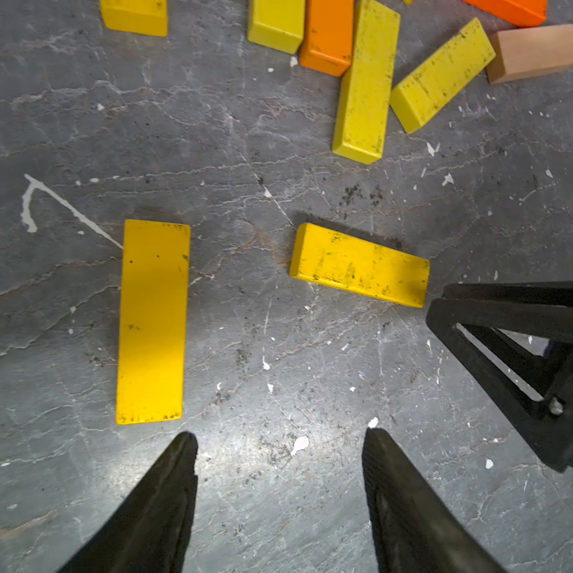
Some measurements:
The yellow building block @ (452, 66) sideways from the fingers: how far?
[1] left by 0.116 metres
[2] right by 0.116 metres
2
The yellow wooden block @ (360, 130) sideways from the fingers: how far?
[1] right by 0.048 metres
[2] left by 0.048 metres
1
How far ahead, along the approach direction, is the yellow wooden block @ (360, 130) from the gripper fingers?
[1] 0.076 metres
[2] 0.146 metres
[3] 0.279 metres
2
